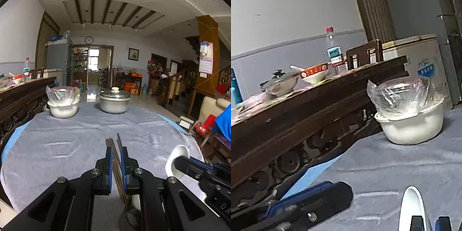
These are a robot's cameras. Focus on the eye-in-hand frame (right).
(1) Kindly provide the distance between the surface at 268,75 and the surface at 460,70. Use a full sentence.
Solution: The vector from the surface at 268,75 to the surface at 460,70 has a length of 237 cm.
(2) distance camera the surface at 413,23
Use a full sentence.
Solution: The surface at 413,23 sits 299 cm from the camera.
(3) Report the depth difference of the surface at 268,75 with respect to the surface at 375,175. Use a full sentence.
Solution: The range offset of the surface at 268,75 beyond the surface at 375,175 is 126 cm.
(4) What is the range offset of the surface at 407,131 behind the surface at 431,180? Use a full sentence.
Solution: Subtracting the depth of the surface at 431,180 from that of the surface at 407,131 gives 18 cm.
